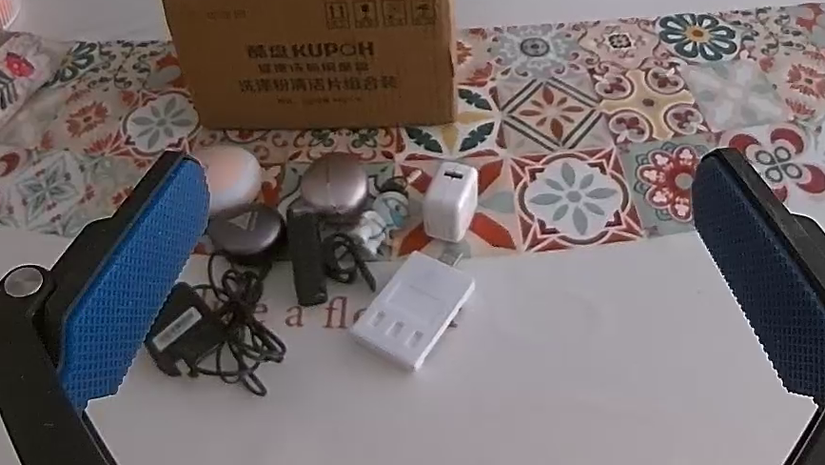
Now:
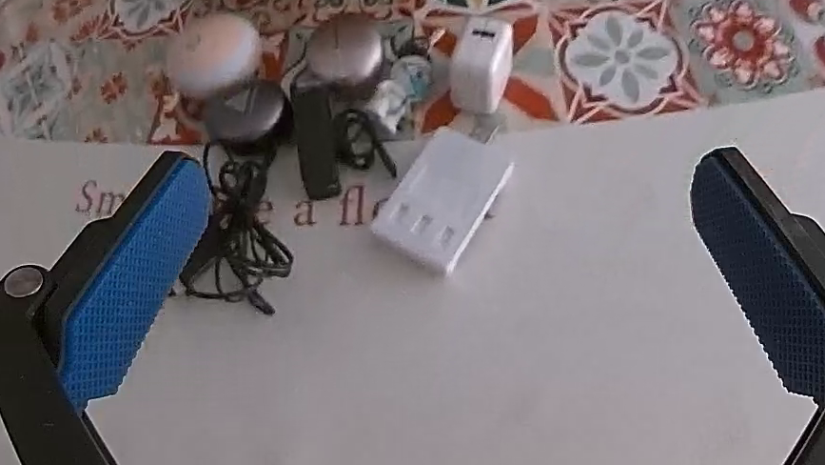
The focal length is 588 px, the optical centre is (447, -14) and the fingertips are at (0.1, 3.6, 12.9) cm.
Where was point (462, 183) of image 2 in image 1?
[431, 297]
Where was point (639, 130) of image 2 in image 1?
[587, 257]
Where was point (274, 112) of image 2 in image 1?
[272, 233]
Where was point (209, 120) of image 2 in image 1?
[214, 234]
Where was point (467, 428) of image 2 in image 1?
out of view
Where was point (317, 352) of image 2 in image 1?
[303, 427]
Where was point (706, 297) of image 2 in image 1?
[649, 390]
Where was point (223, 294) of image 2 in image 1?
[221, 373]
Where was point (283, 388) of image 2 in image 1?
[272, 454]
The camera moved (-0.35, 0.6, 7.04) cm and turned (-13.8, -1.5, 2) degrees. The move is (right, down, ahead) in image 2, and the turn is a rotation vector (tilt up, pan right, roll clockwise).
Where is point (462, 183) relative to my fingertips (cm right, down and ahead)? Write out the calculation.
Same point in image 1: (431, 297)
Lens distortion: too large to triangulate
Estimated depth: about 30.6 cm
Right of the camera: about 0.8 cm
Down from the camera: about 10.7 cm
From the fingertips = (right, down, depth) - fingertips = (0.8, 10.7, 30.6) - (0.1, 3.6, 12.9) = (0.7, 7.1, 17.7) cm
Between the fingers? no
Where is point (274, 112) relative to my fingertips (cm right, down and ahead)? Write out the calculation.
Same point in image 1: (272, 233)
Lens distortion: too large to triangulate
Estimated depth: about 33.8 cm
Right of the camera: about -10.4 cm
Down from the camera: about 7.6 cm
From the fingertips = (right, down, depth) - fingertips = (-10.4, 7.6, 33.8) - (0.1, 3.6, 12.9) = (-10.5, 4.0, 20.9) cm
Between the fingers? no
